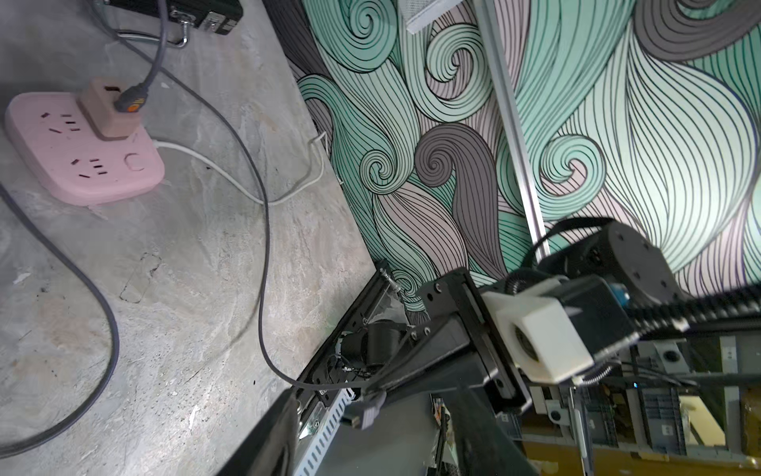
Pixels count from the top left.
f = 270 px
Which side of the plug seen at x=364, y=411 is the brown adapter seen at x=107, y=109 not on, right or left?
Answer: right
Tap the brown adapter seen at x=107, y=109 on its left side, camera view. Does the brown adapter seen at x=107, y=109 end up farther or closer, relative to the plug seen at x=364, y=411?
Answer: closer
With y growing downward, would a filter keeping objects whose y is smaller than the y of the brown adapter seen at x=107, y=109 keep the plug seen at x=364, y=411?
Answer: no
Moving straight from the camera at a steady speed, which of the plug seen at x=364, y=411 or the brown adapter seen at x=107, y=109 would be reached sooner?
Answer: the plug
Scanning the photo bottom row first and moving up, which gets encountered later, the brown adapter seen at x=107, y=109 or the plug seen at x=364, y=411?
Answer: the brown adapter
